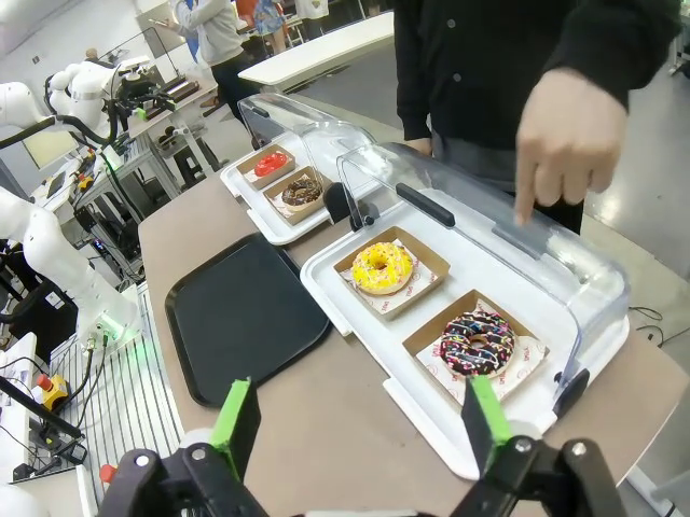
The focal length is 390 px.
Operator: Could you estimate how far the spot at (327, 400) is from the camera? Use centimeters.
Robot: 50.3 centimetres.
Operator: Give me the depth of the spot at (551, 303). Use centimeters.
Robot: 48.9 centimetres.
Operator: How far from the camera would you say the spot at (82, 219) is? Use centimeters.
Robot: 188.6 centimetres.
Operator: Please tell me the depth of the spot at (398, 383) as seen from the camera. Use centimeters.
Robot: 46.3 centimetres.
